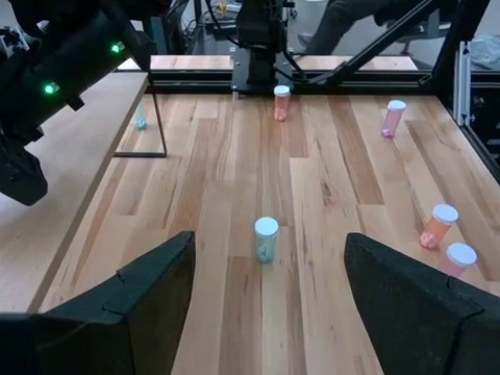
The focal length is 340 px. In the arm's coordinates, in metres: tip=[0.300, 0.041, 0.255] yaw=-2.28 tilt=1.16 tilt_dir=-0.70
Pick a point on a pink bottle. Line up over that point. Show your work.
Pink bottle: at (459, 258)
Going straight down, the gripper lands: below the picture
Gap right in the picture ≈ 0.204 m
Gap up in the picture ≈ 0.137 m
Picture right, in the arm's axes = (cos(yaw), sin(yaw)) = (cos(-2.28), sin(-2.28)) = (-0.651, -0.759)
Picture up, in the arm's axes = (-sin(yaw), cos(yaw)) = (0.759, -0.651)
Move = gap right × picture right + gap up × picture up = 0.204 × (-0.651, -0.759) + 0.137 × (0.759, -0.651) = (-0.029, -0.244) m
New position = tip + move = (0.300, 0.041) + (-0.029, -0.244) = (0.271, -0.203) m
Length of the move = √((-0.029)² + (-0.244)²) = 0.246 m
Lined up already (within 0.02 m)? 0.246 ≥ 0.02, so no
